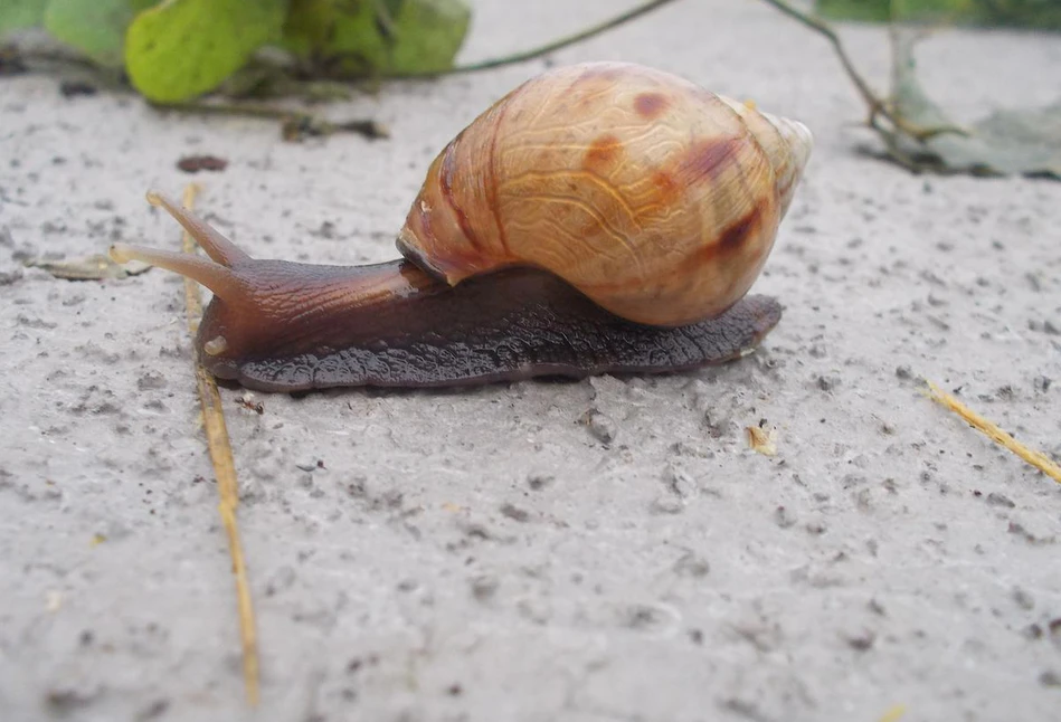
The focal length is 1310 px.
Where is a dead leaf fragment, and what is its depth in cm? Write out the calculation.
Location: (88, 268)
Endpoints: (26, 264), (150, 267)
Apparent size = sqrt((150 - 26)^2 + (267 - 264)^2) = 124 px
Physical size ≈ 1.7 cm
Distance from the camera = focal length * physical size / apparent size = 1310 * 1.7 / 124 = 18.0 cm
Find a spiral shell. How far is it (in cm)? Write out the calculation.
Location: (613, 190)
Endpoints: (415, 200), (794, 187)
Apparent size = sqrt((794 - 415)^2 + (200 - 187)^2) = 379 px
Physical size ≈ 4.4 cm
Distance from the camera = focal length * physical size / apparent size = 1310 * 4.4 / 379 = 15.2 cm
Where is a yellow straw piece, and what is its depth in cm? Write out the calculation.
Location: (221, 478)
Endpoints: (186, 188), (257, 702)
Apparent size = sqrt((257 - 186)^2 + (702 - 188)^2) = 519 px
Physical size ≈ 5.6 cm
Distance from the camera = focal length * physical size / apparent size = 1310 * 5.6 / 519 = 14.1 cm
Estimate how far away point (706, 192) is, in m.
0.148
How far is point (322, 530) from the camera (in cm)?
13.7
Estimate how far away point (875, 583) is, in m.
0.136
